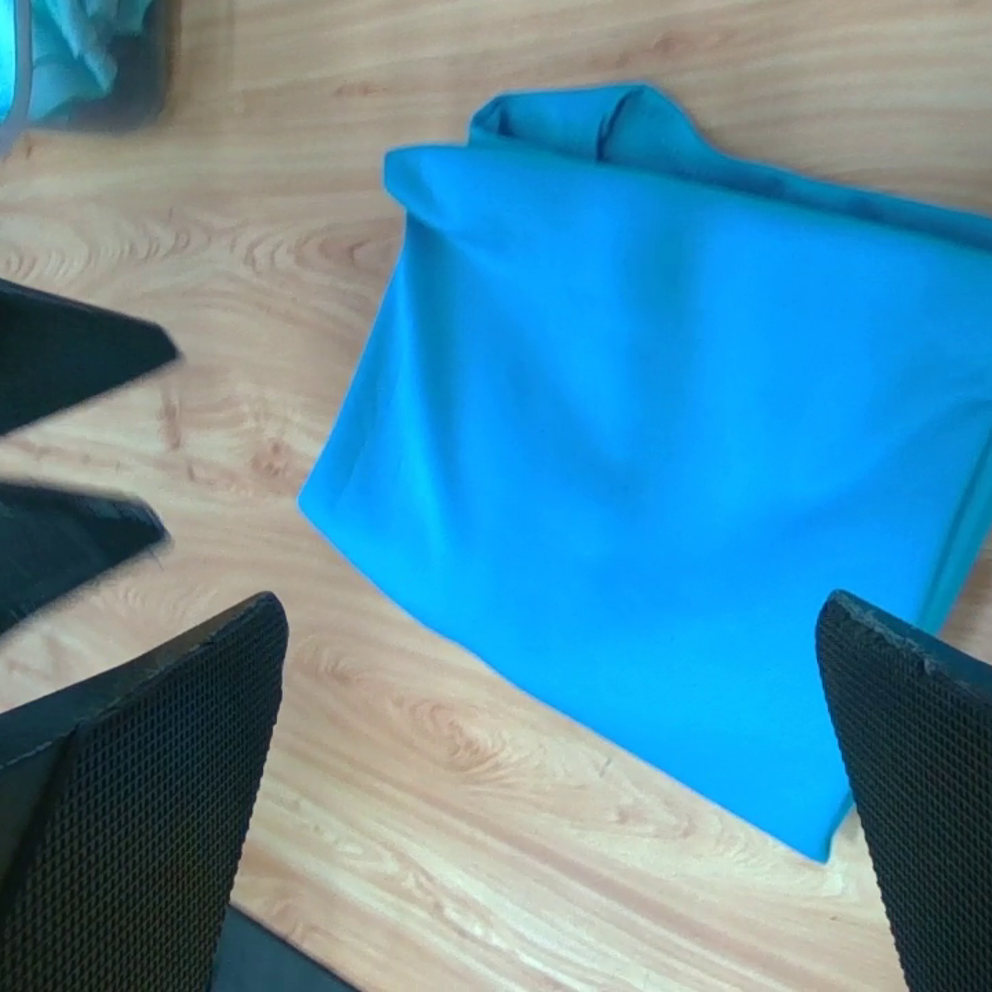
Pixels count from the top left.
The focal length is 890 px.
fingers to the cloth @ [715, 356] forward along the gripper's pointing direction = 122 mm.
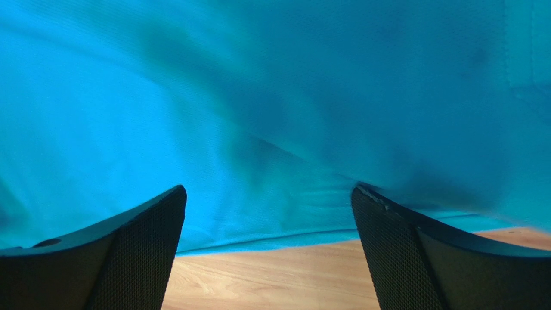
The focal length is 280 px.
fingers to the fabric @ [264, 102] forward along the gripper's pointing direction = 30 mm.
